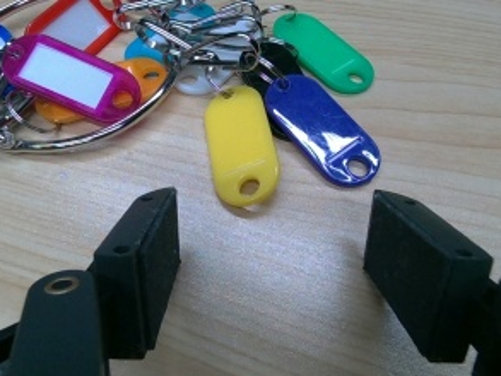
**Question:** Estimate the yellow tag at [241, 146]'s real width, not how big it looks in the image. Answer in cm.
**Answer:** 2.1

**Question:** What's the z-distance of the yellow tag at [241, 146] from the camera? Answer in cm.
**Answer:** 12.0

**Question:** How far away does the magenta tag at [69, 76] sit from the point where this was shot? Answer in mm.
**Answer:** 128

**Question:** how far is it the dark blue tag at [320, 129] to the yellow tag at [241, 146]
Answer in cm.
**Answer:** 2.8

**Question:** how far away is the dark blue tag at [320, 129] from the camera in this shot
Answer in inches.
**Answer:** 4.9

